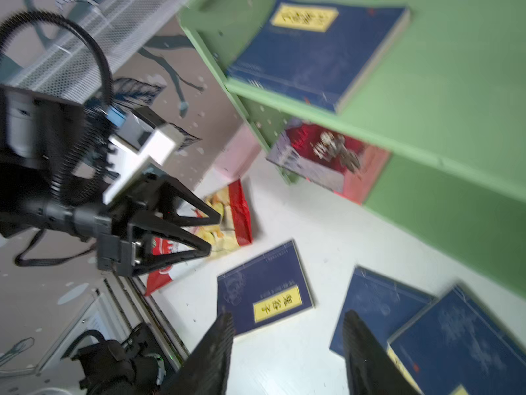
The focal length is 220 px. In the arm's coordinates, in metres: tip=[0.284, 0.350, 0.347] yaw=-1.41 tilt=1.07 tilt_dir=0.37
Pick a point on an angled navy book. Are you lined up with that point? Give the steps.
Angled navy book: at (384, 302)
Where the gripper would land if it went straight down: (362, 341)
Error right in the picture ≈ 0.044 m
Error up in the picture ≈ 0.049 m
Picture right, in the arm's axes = (cos(yaw), sin(yaw)) = (cos(-1.41), sin(-1.41)) = (0.160, -0.987)
Picture up, in the arm's axes = (-sin(yaw), cos(yaw)) = (0.987, 0.160)
Move = error right * picture right + error up * picture up = 0.044 * (0.160, -0.987) + 0.049 * (0.987, 0.160) = (0.055, -0.036) m
Target = tip + move = (0.284, 0.350) + (0.055, -0.036) = (0.339, 0.314) m
Length of the move = sqrt(0.055^2 + (-0.036)^2) = 0.066 m
Lined up (within 0.02 m)? 0.066 >= 0.02, so no
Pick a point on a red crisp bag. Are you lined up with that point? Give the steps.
Red crisp bag: at (228, 235)
Where the gripper would land if it went straight down: (362, 341)
Error right in the picture ≈ -0.241 m
Error up in the picture ≈ 0.180 m
Picture right, in the arm's axes = (cos(yaw), sin(yaw)) = (cos(-1.41), sin(-1.41)) = (0.160, -0.987)
Picture up, in the arm's axes = (-sin(yaw), cos(yaw)) = (0.987, 0.160)
Move = error right * picture right + error up * picture up = -0.241 * (0.160, -0.987) + 0.180 * (0.987, 0.160) = (0.139, 0.267) m
Target = tip + move = (0.284, 0.350) + (0.139, 0.267) = (0.423, 0.617) m
Length of the move = sqrt(0.139^2 + 0.267^2) = 0.301 m
Lined up (within 0.02 m)? 0.301 >= 0.02, so no
